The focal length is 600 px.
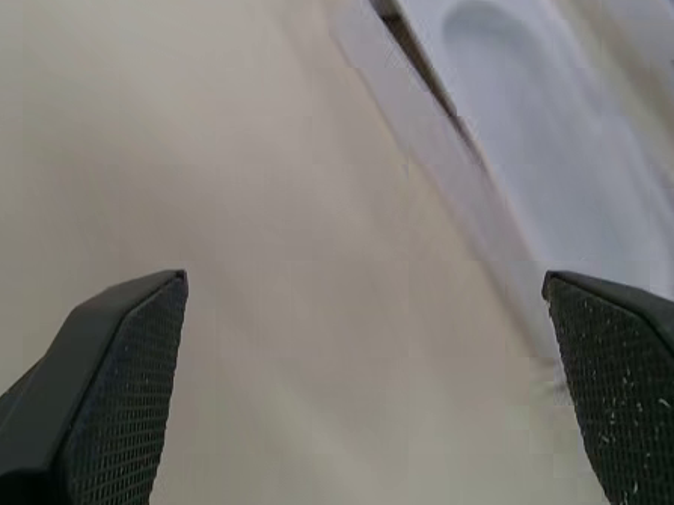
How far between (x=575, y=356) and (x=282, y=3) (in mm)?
187

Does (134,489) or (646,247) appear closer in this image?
(134,489)

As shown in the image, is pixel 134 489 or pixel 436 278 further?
pixel 436 278

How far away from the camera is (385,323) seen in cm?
18.7

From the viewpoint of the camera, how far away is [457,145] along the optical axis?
0.705 feet

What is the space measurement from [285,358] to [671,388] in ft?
0.357

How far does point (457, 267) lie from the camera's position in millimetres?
211

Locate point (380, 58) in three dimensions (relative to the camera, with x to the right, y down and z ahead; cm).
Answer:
(1.7, -7.5, 22.7)

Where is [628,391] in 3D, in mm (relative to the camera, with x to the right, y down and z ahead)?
(38, 18, 79)

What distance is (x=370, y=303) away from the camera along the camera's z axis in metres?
0.188

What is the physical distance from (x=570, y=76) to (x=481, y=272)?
0.113m

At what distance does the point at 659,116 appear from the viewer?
0.322 m

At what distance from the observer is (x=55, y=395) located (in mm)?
61

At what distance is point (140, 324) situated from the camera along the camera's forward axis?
0.078 meters

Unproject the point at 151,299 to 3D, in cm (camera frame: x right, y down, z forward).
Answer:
(-2.6, 0.7, 8.3)

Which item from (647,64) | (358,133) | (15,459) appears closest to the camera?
(15,459)

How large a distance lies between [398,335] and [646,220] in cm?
13.0

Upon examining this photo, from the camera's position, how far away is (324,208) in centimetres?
19.6

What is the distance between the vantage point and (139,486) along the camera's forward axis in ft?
0.246

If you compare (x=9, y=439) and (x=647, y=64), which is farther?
(x=647, y=64)

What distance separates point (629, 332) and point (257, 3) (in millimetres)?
194

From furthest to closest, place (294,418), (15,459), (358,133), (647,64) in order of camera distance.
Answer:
1. (647,64)
2. (358,133)
3. (294,418)
4. (15,459)

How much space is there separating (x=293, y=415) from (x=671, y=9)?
1.044 feet
